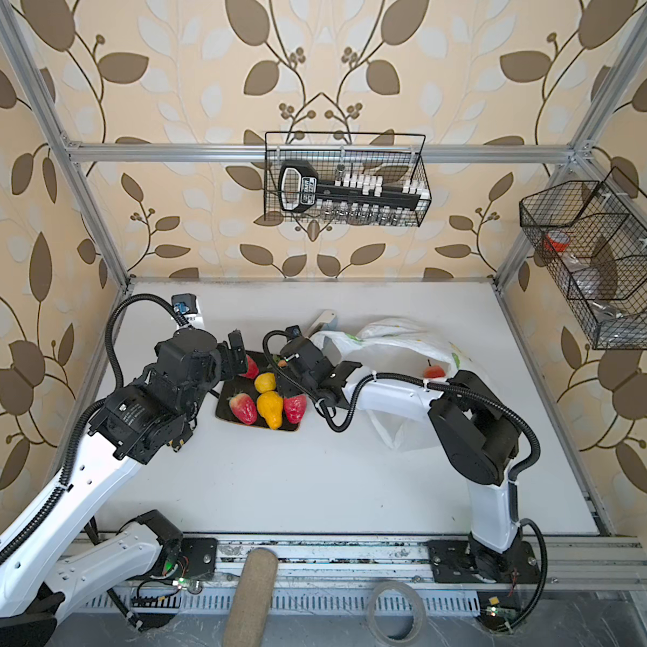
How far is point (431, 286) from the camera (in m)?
1.228
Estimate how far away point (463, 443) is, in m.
0.500
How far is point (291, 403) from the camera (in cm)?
90.1
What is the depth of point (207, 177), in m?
1.001
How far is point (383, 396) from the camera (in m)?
0.605
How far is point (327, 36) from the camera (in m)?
0.772
